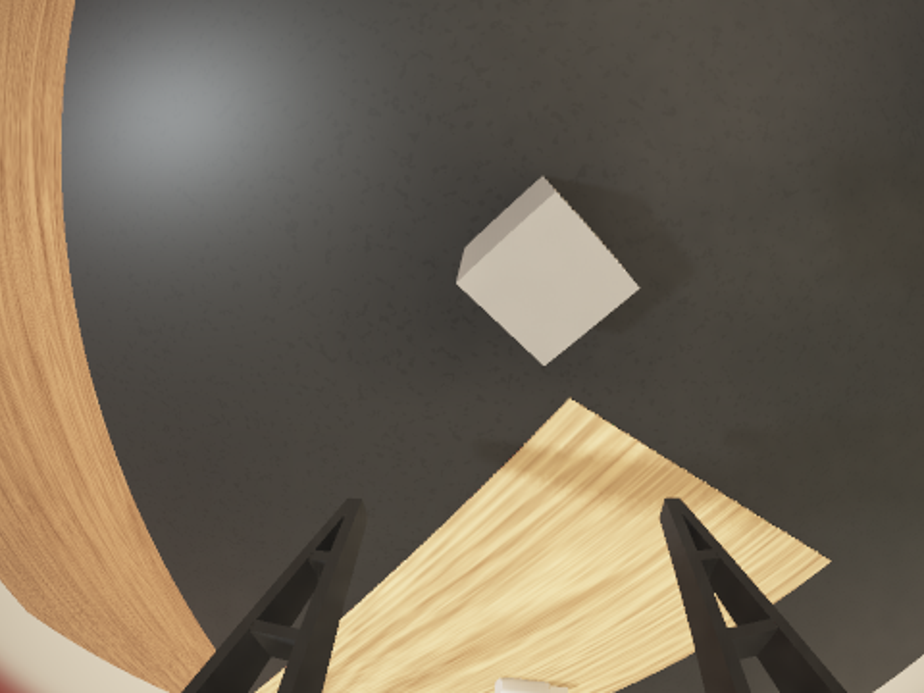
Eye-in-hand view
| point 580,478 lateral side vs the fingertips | right |
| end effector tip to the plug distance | 9 inches |
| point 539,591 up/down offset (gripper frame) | 4 inches down |
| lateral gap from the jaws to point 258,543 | 5 inches left |
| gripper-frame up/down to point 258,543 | 3 inches down |
